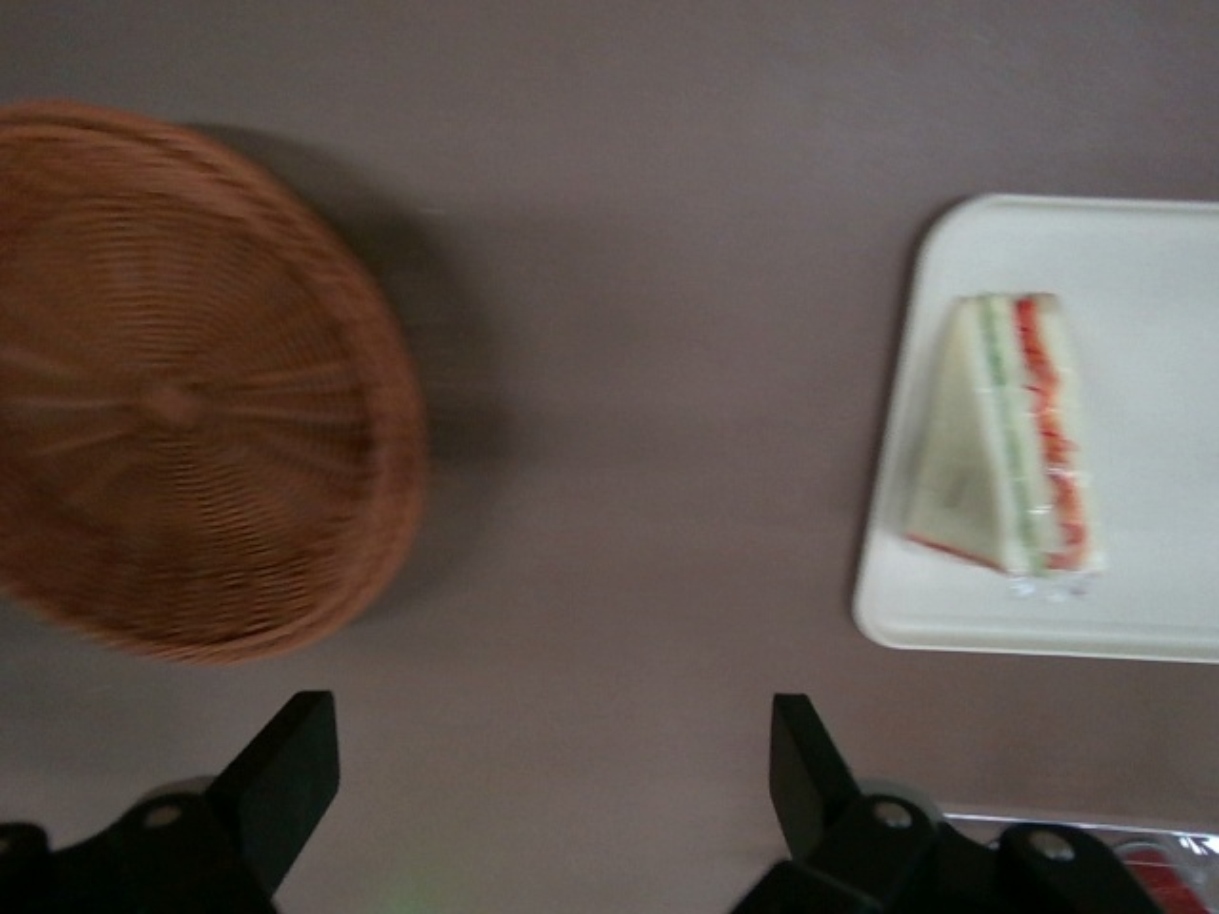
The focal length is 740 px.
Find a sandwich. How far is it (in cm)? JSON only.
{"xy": [1006, 463], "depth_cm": 33.2}
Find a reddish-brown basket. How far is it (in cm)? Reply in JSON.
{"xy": [181, 381], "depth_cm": 40.1}
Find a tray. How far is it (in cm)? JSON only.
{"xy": [1145, 286], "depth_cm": 37.6}
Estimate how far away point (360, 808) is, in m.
0.543
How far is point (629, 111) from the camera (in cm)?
35.3
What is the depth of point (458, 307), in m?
0.392
